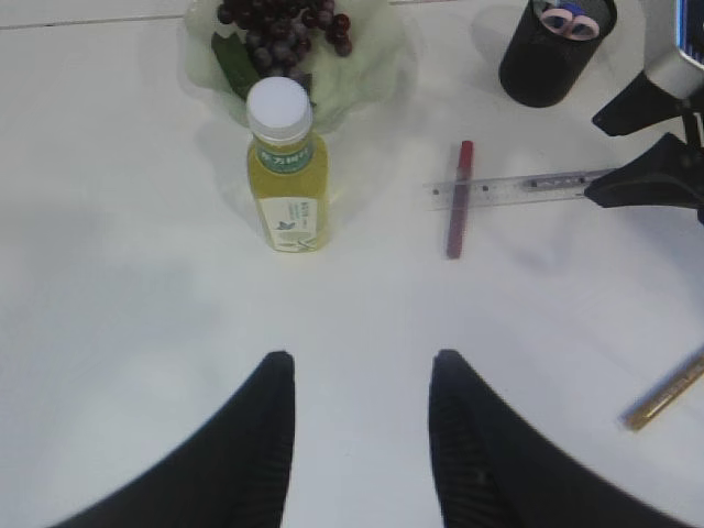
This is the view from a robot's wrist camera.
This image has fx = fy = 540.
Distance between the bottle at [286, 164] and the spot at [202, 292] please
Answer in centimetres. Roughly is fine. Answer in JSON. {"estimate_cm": 19}
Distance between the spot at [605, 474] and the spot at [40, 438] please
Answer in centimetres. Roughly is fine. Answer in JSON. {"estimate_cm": 48}
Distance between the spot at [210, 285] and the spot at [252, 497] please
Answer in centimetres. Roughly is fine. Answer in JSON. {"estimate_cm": 44}
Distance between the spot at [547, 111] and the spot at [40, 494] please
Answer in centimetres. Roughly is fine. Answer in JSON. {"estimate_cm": 60}
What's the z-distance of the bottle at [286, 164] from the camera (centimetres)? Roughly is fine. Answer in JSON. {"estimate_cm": 37}
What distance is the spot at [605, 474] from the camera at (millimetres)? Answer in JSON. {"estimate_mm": 464}
